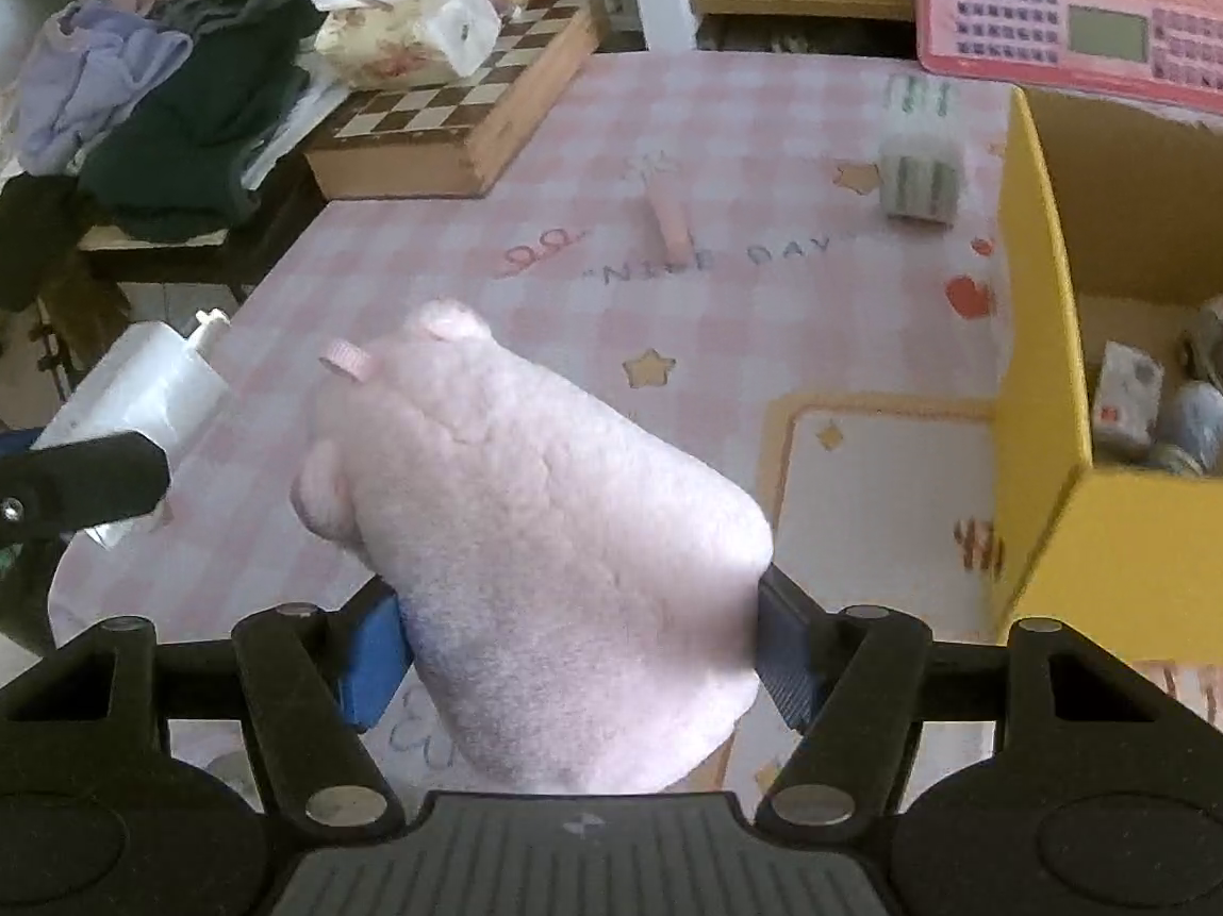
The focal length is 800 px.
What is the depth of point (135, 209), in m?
0.586
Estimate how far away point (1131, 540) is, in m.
0.187
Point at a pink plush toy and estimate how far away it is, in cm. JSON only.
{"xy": [572, 572], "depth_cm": 11.3}
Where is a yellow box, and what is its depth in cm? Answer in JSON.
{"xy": [1134, 217], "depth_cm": 31.8}
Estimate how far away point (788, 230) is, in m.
0.449
